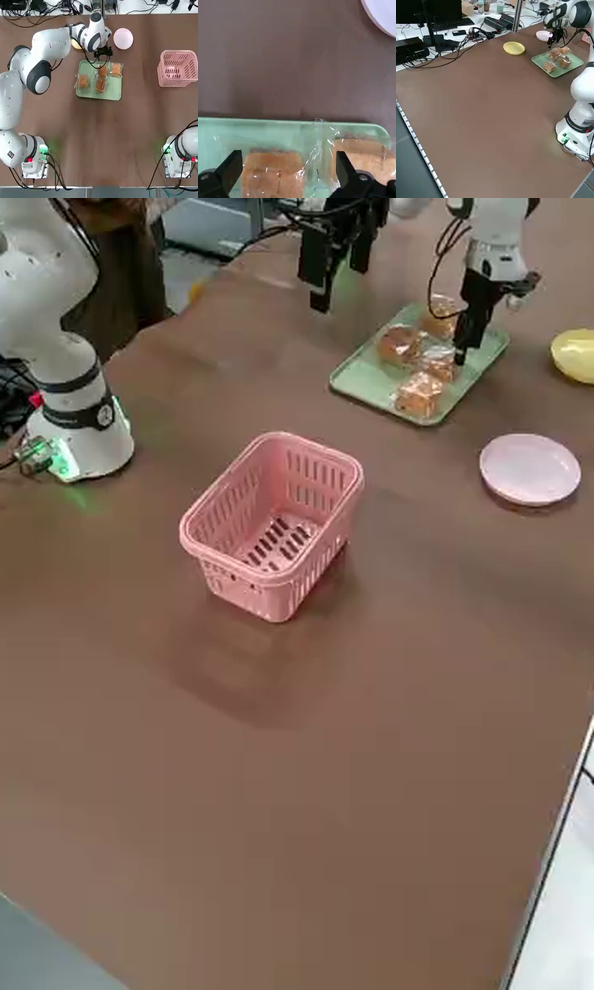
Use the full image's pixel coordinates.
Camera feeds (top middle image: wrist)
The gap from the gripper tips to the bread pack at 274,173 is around 4.0 centimeters.
